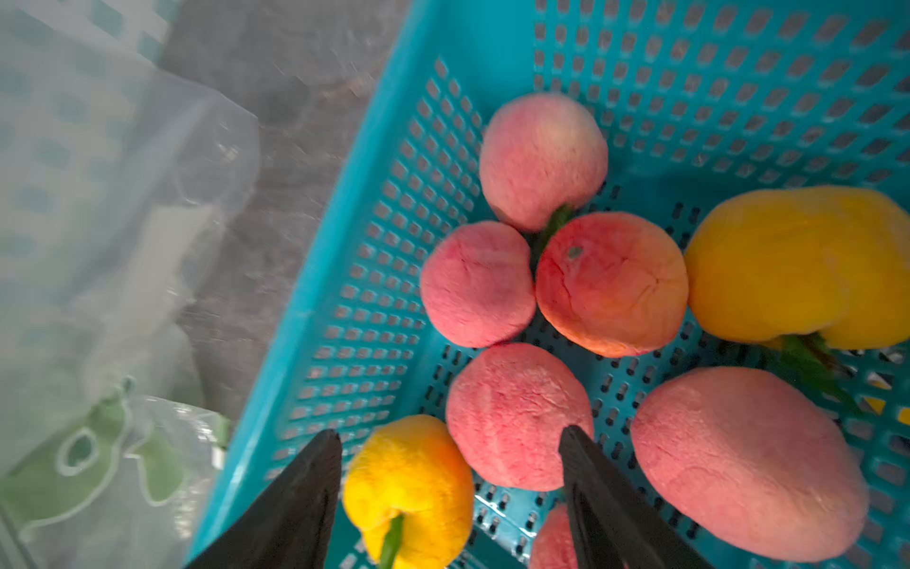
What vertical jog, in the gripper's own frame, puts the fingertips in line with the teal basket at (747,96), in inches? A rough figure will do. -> 4 inches up
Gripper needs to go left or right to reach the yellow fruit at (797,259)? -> Right
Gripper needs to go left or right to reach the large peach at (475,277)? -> Right
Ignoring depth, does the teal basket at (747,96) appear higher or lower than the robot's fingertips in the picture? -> Higher
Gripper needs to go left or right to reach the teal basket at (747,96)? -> Right
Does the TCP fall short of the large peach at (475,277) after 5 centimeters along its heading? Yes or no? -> Yes
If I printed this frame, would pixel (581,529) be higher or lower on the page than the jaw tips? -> Lower
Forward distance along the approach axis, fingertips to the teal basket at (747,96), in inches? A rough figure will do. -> 4 inches
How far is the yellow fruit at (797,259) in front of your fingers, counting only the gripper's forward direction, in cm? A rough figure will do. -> 5 centimeters
